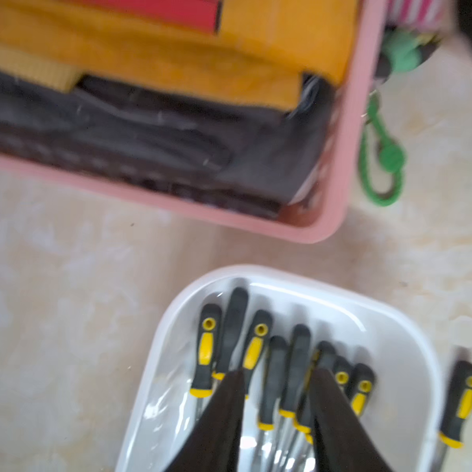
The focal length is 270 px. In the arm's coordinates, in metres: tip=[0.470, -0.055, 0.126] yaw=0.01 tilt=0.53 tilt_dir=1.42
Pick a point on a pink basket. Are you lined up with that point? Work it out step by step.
Pink basket: pixel (317, 210)
Going straight down, the gripper lands at: (262, 312)
Gap right in the picture ≈ 0.026 m
Gap up in the picture ≈ 0.063 m
Picture right, in the arm's axes = (cos(yaw), sin(yaw)) = (cos(0.01), sin(0.01)) = (1.000, 0.010)
Picture up, in the arm's axes = (-sin(yaw), cos(yaw)) = (-0.010, 1.000)
Move = gap right × picture right + gap up × picture up = 0.026 × (1.000, 0.010) + 0.063 × (-0.010, 1.000) = (0.025, 0.063) m
New position = tip + move = (0.470, -0.055) + (0.025, 0.063) = (0.495, 0.008) m
Length of the move = √(0.025² + 0.063²) = 0.068 m
Lined up (within 0.02 m)? 0.068 ≥ 0.02, so no
